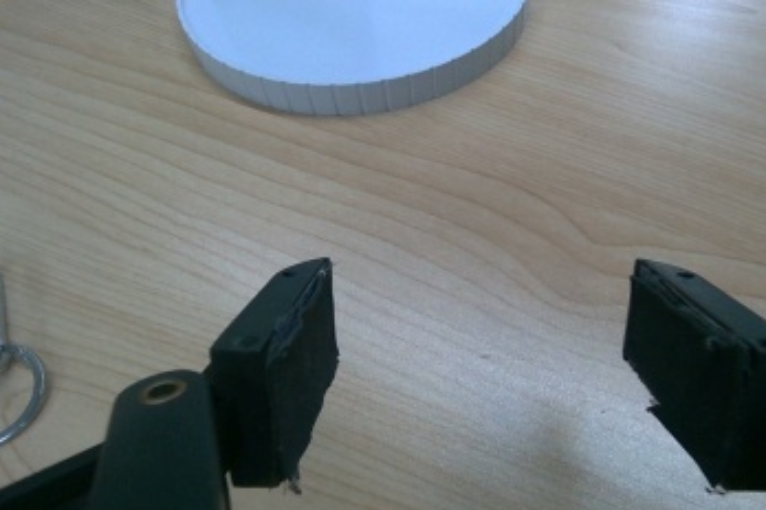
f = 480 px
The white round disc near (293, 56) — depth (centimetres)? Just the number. 19.9
